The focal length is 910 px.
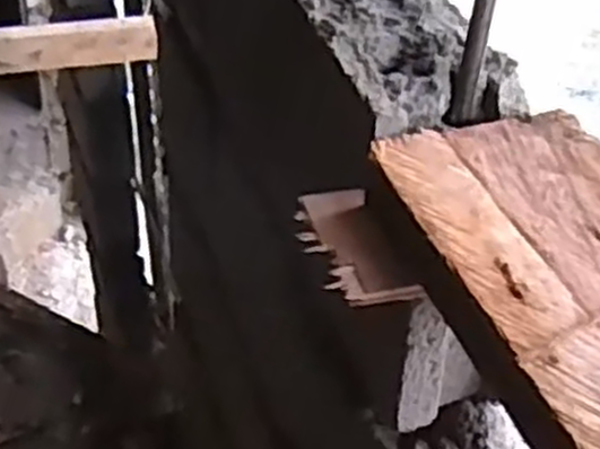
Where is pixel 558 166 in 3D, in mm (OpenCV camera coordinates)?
(127, -28, 441)

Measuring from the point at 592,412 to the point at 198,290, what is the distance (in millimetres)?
776

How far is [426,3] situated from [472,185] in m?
0.155

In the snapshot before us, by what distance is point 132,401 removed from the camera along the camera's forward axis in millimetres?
1637

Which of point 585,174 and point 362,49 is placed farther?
point 362,49

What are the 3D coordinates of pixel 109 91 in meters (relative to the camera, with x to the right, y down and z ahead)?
(-0.379, -0.264, 1.851)

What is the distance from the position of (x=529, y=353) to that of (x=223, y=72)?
1.613 feet

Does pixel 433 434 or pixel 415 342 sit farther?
pixel 433 434

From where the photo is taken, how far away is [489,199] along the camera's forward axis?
417 mm

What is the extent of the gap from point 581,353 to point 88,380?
1.341 m

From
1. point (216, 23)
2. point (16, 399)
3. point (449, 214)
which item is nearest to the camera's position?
point (449, 214)

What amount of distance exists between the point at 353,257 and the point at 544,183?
9.8cm

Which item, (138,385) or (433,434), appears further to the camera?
(138,385)

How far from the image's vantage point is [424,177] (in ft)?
1.409

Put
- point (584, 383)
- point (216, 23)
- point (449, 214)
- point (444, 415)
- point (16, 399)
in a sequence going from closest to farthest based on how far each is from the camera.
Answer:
point (584, 383) < point (449, 214) < point (444, 415) < point (216, 23) < point (16, 399)

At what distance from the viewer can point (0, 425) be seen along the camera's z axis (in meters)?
1.544

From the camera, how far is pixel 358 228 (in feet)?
1.493

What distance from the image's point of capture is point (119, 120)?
191.1cm

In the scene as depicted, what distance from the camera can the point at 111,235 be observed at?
6.935 ft

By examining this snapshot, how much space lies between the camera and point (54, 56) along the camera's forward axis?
1.223 m

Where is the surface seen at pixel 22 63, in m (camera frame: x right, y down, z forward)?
(-0.360, -0.209, 1.212)

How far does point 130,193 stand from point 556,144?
1.669 meters

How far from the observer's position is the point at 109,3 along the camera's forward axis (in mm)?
1725
